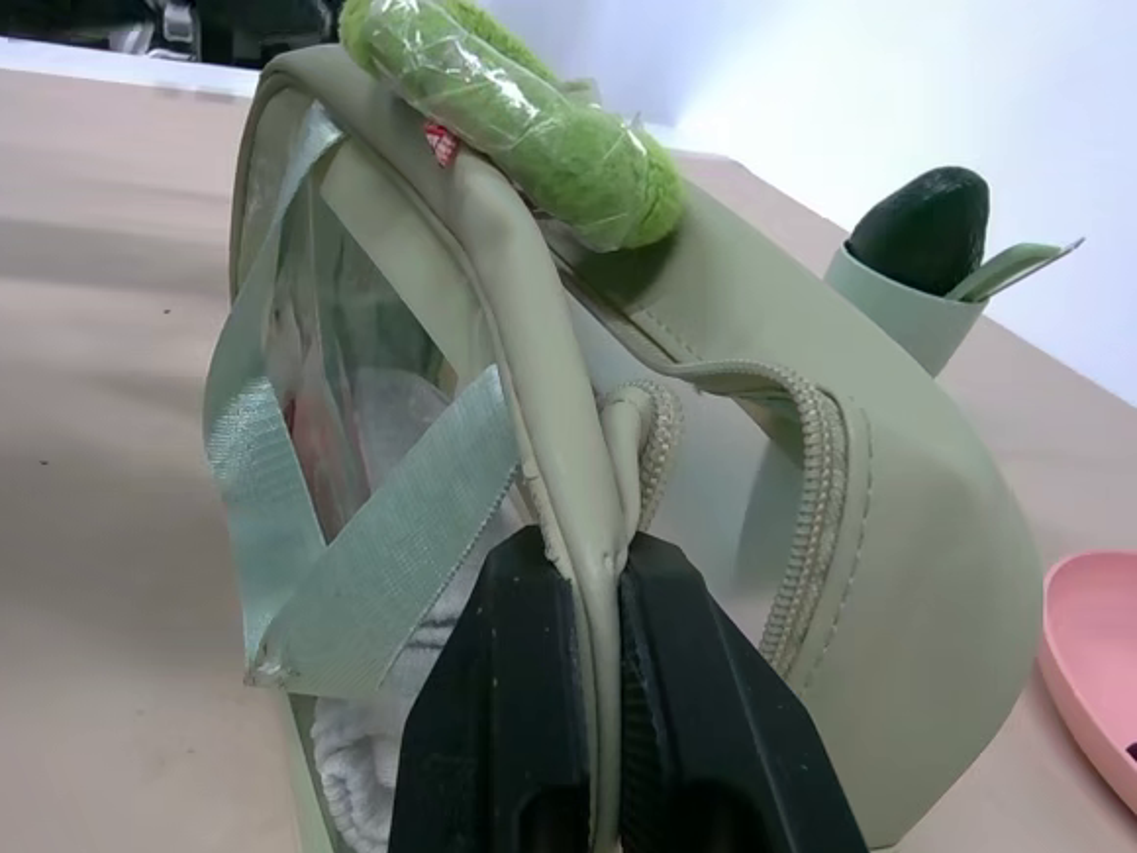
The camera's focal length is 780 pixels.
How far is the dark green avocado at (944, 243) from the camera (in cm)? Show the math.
Actual size ≈ 4.9 cm
Endpoints: (894, 193), (972, 271)
Apparent size = √((972 - 894)² + (271 - 193)²) = 110 px
Distance from the camera = focal length · actual size / apparent size = 780 · 4.9 / 110 = 34.7 cm
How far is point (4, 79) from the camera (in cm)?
59.8
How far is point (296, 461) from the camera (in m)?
0.18
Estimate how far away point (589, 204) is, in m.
0.13
